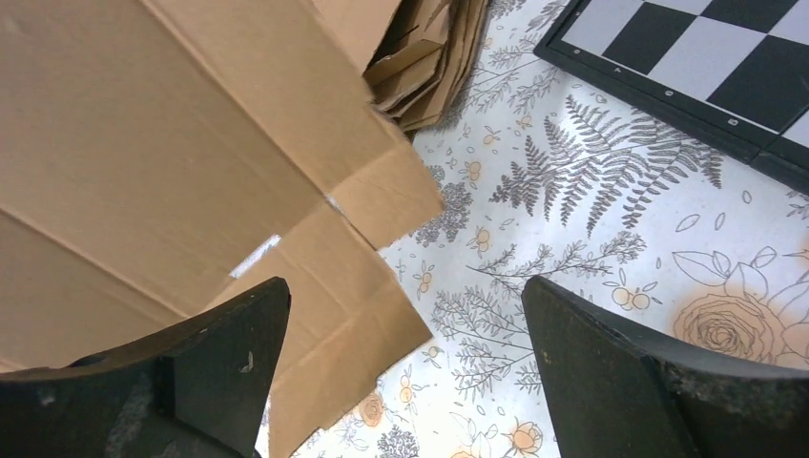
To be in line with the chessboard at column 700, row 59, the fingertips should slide 14.7 cm right.
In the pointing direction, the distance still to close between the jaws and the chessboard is 11.6 cm.
